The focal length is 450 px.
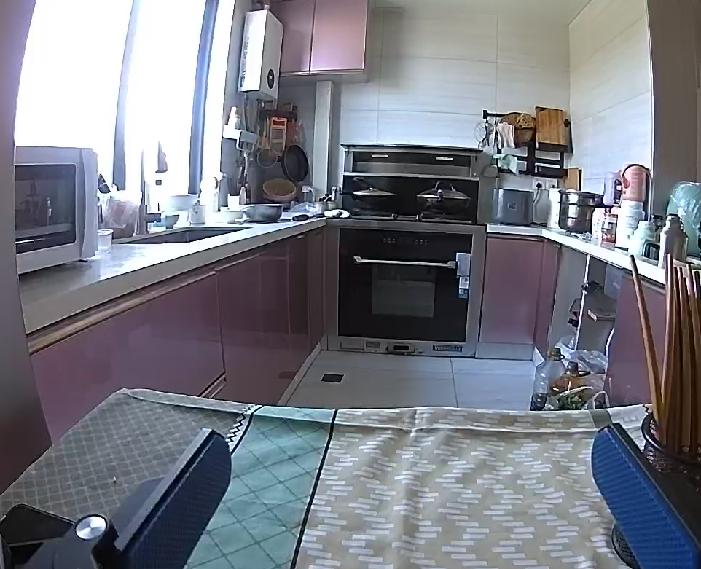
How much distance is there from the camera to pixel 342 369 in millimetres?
2410

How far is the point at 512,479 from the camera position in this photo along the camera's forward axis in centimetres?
33.5

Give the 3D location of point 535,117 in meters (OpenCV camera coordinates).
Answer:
(1.209, -1.138, 2.681)

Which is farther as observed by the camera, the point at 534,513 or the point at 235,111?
the point at 235,111

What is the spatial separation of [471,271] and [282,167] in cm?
141.6

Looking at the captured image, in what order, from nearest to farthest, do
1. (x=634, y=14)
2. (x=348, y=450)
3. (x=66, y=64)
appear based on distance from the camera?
(x=348, y=450) < (x=66, y=64) < (x=634, y=14)

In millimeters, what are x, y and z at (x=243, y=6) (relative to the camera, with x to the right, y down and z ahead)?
(-698, -1660, 2279)

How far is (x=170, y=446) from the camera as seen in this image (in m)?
0.38

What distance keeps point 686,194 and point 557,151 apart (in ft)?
4.64

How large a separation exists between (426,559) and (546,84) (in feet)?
10.36

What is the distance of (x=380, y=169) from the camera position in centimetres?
287.6

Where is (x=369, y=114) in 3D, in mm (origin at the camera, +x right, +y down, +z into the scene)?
(108, -1152, 2901)

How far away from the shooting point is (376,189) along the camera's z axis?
9.017 ft

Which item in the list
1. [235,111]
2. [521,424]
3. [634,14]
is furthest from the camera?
[235,111]

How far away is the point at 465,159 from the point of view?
278.0 cm

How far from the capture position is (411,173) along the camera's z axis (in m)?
2.80

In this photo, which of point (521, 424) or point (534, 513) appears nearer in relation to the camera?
point (534, 513)

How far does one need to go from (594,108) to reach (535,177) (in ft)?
2.16

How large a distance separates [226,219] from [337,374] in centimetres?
97.5

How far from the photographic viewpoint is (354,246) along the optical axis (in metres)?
2.52

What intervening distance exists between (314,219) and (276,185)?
0.71m

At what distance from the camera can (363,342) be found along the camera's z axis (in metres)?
2.64

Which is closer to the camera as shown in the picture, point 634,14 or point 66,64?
point 66,64
